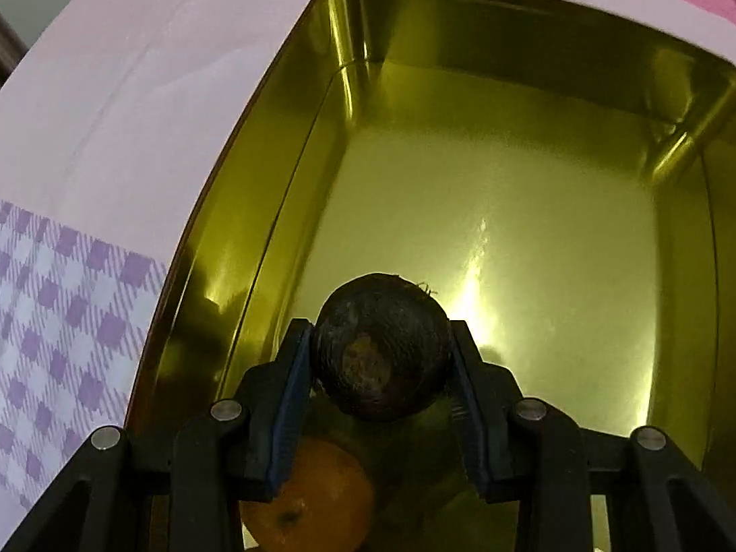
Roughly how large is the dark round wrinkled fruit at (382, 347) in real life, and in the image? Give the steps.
Real size ≈ 3.7 cm
Endpoints: (312, 338), (449, 357)
Size in the image = √((449 - 312)² + (357 - 338)²) = 138 px
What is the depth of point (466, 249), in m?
0.14
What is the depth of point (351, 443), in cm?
11.5
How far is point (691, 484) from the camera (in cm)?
4.8
